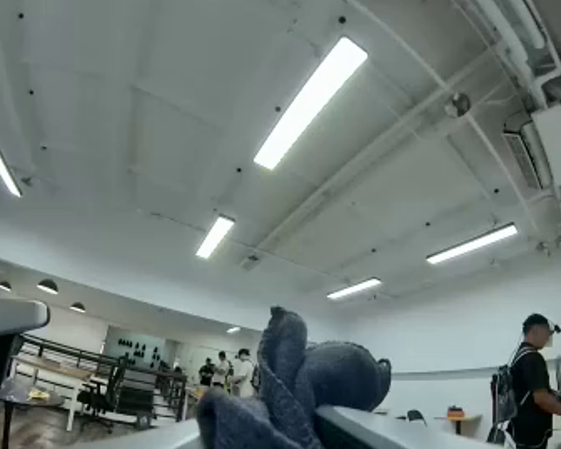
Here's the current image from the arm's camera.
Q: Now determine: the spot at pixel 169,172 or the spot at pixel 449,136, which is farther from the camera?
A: the spot at pixel 169,172
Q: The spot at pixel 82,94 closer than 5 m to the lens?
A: yes
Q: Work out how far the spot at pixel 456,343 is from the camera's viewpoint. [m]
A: 3.35 m
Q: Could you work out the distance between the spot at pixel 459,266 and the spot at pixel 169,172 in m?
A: 4.84 m
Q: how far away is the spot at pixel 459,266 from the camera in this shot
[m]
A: 3.70 m
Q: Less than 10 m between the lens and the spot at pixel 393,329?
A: yes
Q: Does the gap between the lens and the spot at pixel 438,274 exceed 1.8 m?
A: yes
